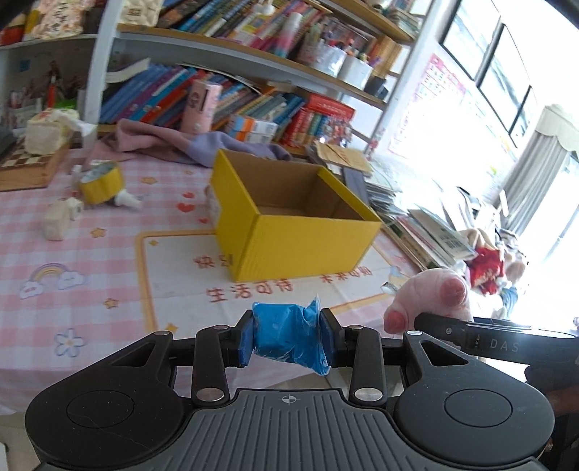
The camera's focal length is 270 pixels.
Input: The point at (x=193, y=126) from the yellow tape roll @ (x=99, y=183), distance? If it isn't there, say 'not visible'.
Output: That's roughly 37 cm.
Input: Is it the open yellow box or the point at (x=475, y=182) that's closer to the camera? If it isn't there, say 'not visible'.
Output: The open yellow box is nearer.
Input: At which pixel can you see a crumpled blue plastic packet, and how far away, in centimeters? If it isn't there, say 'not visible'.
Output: (x=287, y=338), 13 cm
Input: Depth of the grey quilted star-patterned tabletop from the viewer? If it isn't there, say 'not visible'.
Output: not visible
